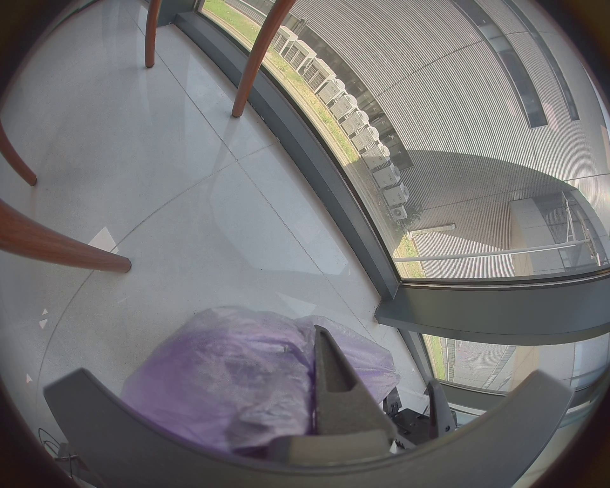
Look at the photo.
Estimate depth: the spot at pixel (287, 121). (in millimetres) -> 368
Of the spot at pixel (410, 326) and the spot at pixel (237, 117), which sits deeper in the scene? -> spot at pixel (410, 326)
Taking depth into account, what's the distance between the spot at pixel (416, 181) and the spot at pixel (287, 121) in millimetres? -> 363
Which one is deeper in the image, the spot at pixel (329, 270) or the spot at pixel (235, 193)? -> spot at pixel (329, 270)
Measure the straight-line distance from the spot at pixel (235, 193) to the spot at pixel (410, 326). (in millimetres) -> 625
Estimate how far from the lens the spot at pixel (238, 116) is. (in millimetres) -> 341
